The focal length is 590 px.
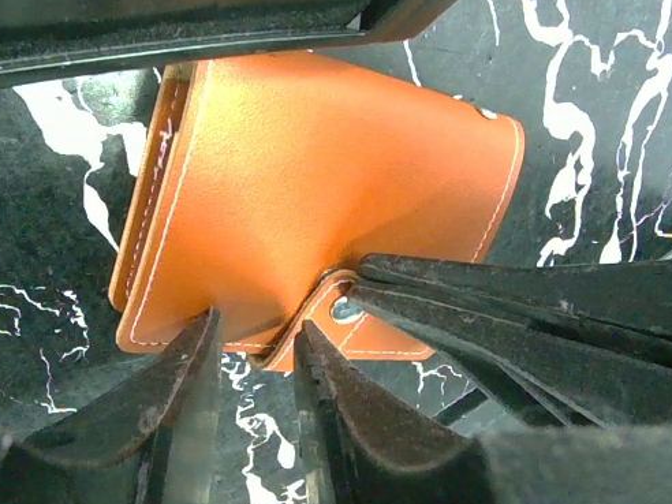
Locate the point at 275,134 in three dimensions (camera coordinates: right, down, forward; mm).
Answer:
(-13, -25, 128)

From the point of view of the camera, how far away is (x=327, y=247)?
0.494ft

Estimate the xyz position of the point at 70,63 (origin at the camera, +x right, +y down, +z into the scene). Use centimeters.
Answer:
(-3.9, -2.8, 8.3)

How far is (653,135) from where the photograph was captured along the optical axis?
0.245 meters

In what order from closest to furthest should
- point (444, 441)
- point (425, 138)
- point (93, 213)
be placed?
point (444, 441) < point (93, 213) < point (425, 138)

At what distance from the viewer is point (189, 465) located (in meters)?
0.095

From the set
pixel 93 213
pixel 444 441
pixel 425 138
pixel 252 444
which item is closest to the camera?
pixel 444 441

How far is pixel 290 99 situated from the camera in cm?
12.6

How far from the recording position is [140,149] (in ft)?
0.424

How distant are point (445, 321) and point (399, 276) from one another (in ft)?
0.056

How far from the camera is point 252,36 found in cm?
9.9

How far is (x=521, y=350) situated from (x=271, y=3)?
0.261 ft

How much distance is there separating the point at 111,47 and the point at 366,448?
6.8 cm

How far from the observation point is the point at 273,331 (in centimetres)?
15.7

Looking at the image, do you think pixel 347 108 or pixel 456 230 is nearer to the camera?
pixel 347 108

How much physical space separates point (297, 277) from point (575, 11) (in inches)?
4.74

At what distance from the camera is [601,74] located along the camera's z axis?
0.687 feet

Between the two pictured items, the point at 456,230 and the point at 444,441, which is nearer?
the point at 444,441

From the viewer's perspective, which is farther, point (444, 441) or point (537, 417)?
point (537, 417)

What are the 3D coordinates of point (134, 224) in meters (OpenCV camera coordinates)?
(-0.045, -0.006, 0.128)

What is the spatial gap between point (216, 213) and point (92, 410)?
0.057 m

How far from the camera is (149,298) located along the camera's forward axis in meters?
0.131

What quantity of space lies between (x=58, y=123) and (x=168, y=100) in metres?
0.024
